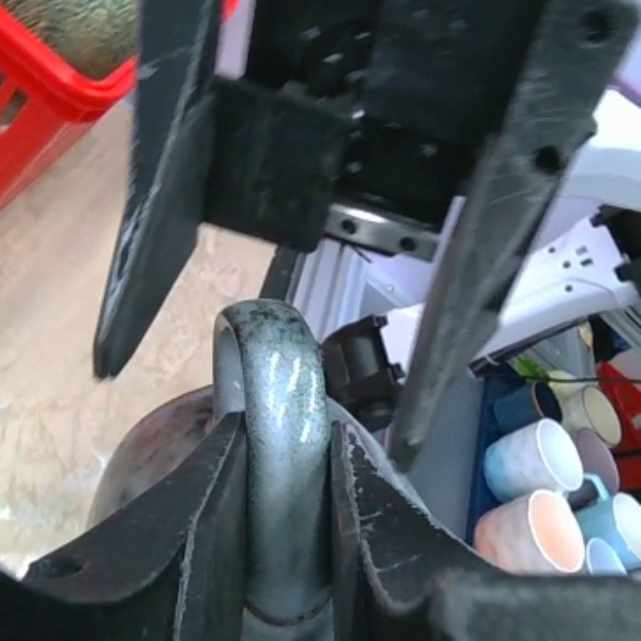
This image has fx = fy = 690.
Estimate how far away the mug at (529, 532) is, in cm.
73.6
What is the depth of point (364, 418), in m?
0.579
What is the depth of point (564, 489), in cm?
78.3
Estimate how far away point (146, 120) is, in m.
0.165
